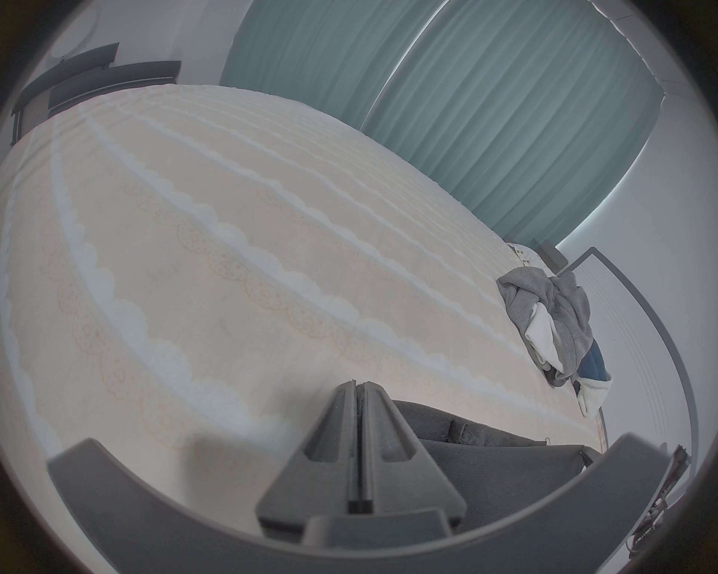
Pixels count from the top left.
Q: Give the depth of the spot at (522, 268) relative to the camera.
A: I'd say 326 millimetres.
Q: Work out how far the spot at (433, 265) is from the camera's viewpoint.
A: Approximately 224 millimetres.
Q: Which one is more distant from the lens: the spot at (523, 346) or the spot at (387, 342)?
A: It's the spot at (523, 346).
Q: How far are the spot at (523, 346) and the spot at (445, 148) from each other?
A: Close to 1339 millimetres.
